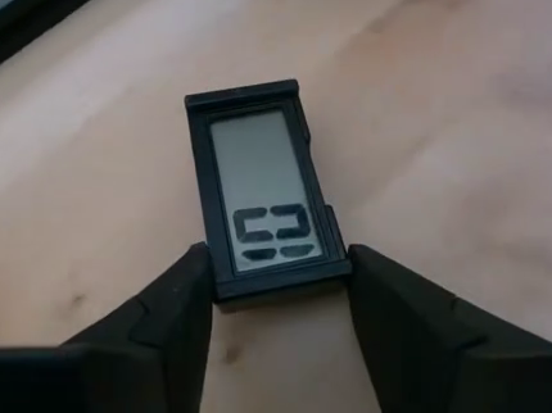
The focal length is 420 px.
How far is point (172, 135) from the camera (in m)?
0.14
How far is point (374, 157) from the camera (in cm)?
12.3
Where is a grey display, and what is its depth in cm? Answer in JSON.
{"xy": [265, 191], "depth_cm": 10.5}
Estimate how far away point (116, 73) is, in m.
0.16
